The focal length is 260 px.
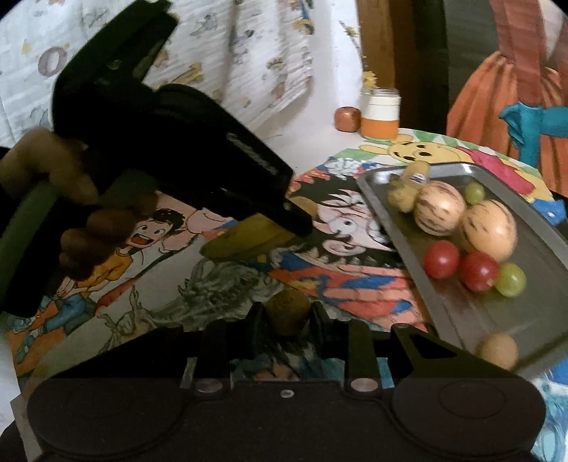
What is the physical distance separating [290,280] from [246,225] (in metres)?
0.05

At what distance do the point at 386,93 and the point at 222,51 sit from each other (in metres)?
0.30

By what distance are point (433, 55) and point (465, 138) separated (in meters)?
0.25

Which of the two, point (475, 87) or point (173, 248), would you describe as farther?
point (475, 87)

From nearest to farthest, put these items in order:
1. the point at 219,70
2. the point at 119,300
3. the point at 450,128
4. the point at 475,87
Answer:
the point at 119,300 → the point at 219,70 → the point at 475,87 → the point at 450,128

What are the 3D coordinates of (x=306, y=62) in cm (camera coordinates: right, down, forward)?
(3.5, -33.3, 40.0)

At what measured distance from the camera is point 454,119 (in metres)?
0.57

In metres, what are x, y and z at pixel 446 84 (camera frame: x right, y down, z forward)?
(0.434, -0.437, 0.524)

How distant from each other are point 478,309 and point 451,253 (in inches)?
1.80

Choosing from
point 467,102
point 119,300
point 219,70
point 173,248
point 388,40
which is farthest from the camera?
point 467,102

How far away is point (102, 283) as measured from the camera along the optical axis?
0.21m

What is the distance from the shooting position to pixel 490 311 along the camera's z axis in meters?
0.14

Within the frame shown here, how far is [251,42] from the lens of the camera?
319 mm

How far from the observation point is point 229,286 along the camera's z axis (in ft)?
0.64

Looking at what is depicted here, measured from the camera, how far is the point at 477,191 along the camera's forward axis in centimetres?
23.4

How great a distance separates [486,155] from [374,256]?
39.4 cm

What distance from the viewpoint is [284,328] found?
13.4cm

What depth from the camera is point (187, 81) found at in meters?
0.27

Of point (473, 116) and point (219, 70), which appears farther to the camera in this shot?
point (473, 116)

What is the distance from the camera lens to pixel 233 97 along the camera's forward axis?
339 mm

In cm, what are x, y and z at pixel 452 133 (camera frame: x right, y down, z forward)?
(46.9, -31.6, 59.7)

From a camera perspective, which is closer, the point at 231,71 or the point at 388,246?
the point at 388,246
